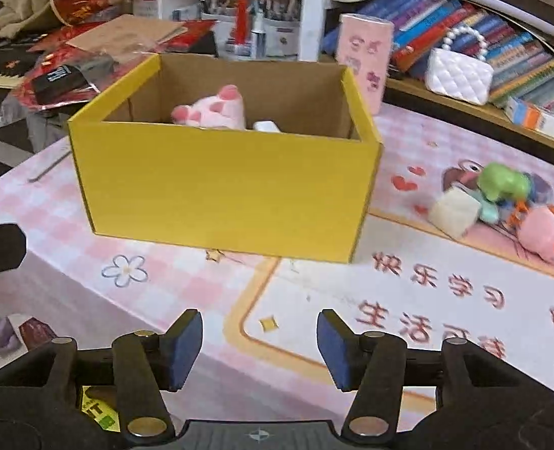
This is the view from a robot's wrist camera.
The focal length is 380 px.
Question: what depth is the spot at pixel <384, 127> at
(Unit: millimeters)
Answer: Approximately 578 mm.

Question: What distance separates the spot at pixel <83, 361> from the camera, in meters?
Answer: Approximately 0.078 m.

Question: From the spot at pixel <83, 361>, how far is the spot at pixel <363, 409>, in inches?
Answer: Approximately 2.6 in.

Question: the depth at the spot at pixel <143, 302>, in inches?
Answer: Approximately 10.9 in.

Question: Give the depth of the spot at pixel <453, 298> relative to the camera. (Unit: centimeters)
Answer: Approximately 30.8 cm.

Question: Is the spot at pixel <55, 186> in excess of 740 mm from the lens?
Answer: No.

